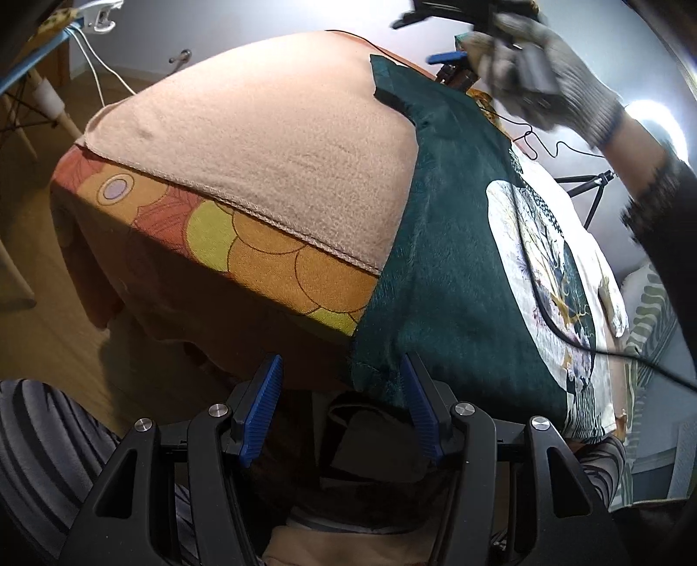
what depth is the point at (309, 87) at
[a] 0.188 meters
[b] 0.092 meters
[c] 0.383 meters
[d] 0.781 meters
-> a
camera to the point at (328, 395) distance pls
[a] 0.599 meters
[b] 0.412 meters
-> b
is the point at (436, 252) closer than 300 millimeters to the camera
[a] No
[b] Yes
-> b
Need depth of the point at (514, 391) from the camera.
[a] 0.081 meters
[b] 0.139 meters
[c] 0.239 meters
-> b
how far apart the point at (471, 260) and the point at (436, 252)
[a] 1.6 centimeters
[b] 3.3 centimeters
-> b
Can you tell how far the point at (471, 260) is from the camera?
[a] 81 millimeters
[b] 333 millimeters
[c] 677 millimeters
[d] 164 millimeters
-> d
